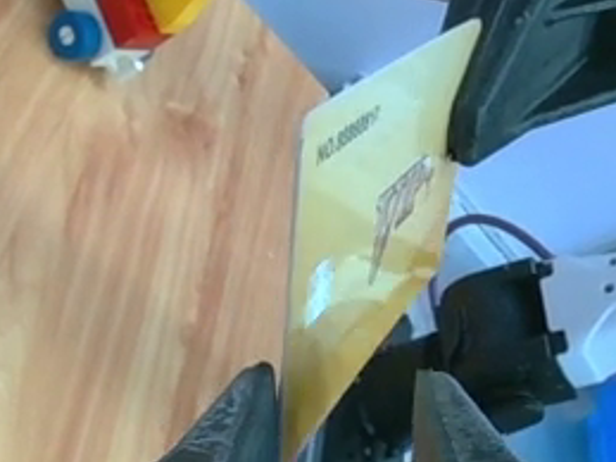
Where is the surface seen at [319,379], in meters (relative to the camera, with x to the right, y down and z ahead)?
(0.002, 0.022, 0.152)

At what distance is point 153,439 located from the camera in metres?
0.507

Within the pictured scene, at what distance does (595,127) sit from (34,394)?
1.879 feet

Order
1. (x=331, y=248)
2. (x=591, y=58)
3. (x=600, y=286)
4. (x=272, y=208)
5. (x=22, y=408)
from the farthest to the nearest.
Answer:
(x=272, y=208) > (x=600, y=286) > (x=22, y=408) > (x=591, y=58) > (x=331, y=248)

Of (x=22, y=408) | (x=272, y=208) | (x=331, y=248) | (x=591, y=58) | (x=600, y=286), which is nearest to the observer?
(x=331, y=248)

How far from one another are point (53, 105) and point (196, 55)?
15.1cm

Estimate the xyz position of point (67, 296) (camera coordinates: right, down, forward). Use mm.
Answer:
(-115, 32, 499)

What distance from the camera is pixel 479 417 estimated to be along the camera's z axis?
0.389ft

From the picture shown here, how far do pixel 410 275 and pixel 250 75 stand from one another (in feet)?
1.801

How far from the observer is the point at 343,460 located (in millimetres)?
622

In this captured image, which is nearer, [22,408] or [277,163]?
[22,408]

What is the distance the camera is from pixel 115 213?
551 mm

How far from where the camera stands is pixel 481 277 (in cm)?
59.8

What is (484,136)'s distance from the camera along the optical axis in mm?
199

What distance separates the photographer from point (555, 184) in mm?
921

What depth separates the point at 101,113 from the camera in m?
0.574

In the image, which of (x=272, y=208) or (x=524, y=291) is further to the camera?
(x=272, y=208)

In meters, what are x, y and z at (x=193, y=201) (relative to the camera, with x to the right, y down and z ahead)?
(-0.067, -0.017, 0.610)

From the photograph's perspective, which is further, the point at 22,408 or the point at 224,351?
the point at 224,351

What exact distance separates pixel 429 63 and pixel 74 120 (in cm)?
39.9

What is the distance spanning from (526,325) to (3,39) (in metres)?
0.320

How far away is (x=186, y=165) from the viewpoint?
24.35 inches

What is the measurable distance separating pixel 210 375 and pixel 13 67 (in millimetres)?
190
